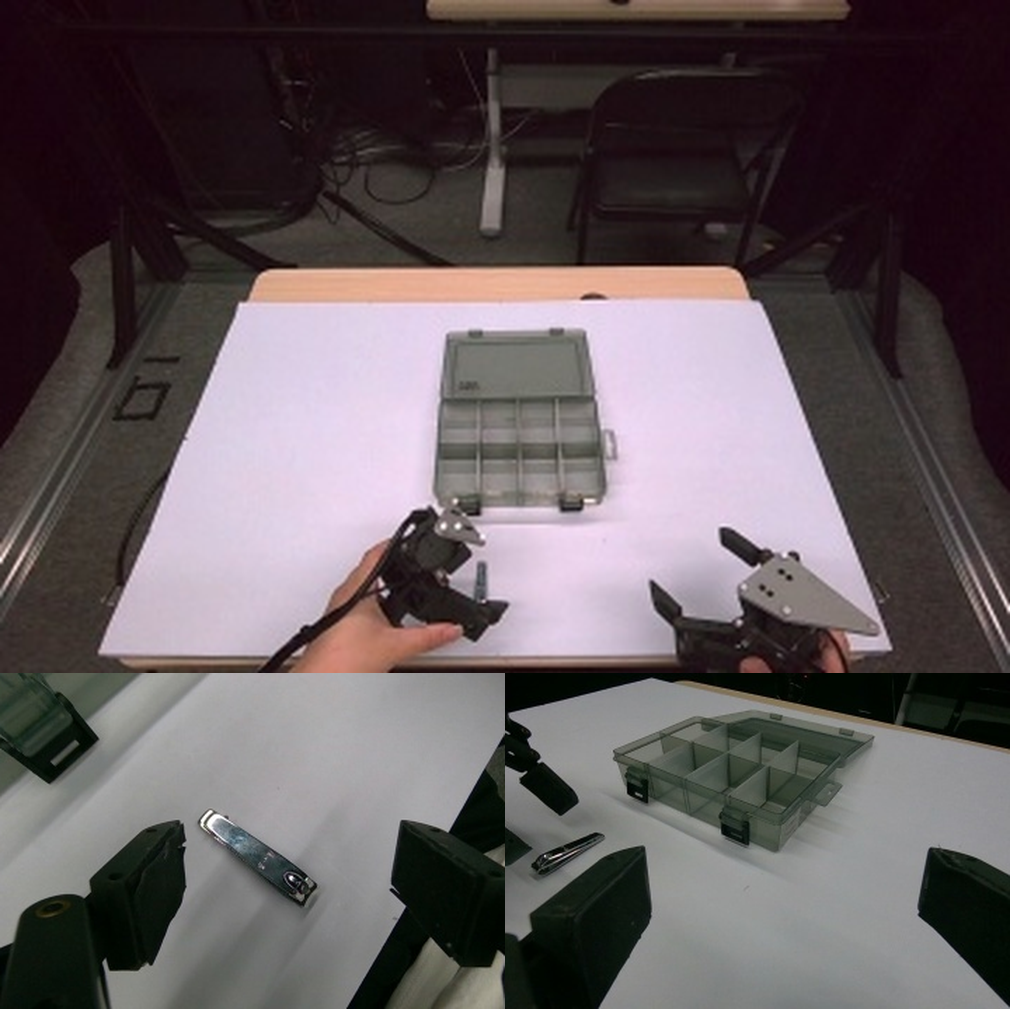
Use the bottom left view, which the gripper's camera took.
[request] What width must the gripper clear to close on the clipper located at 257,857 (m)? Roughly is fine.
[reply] The real-world width of the clipper located at 257,857 is close to 0.01 metres.
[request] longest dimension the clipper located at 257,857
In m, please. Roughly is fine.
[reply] The estimated length of the clipper located at 257,857 is 0.06 metres.
